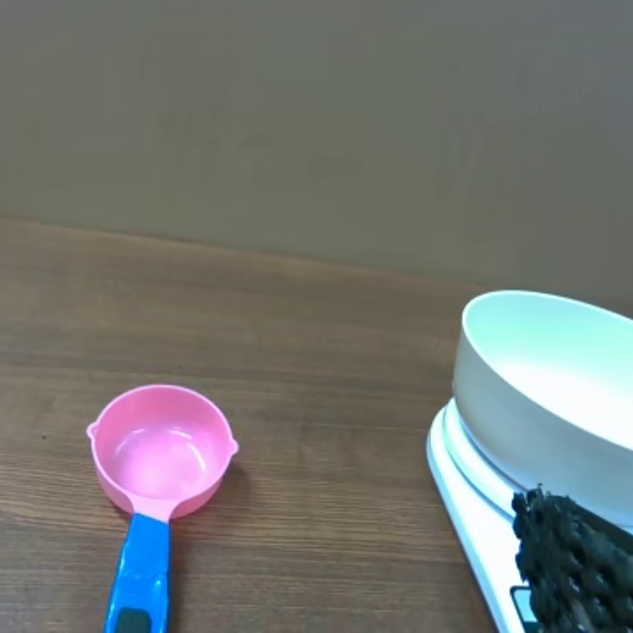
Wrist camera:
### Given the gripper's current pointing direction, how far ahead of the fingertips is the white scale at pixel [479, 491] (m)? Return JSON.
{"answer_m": 0.177}

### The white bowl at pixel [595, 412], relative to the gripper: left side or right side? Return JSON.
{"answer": "right"}

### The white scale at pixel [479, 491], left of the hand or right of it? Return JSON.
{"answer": "right"}

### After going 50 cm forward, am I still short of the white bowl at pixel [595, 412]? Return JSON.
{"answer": false}

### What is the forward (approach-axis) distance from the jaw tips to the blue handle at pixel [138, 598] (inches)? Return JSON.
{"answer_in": 3.6}

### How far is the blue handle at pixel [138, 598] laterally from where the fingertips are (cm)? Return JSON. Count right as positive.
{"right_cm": -5.4}

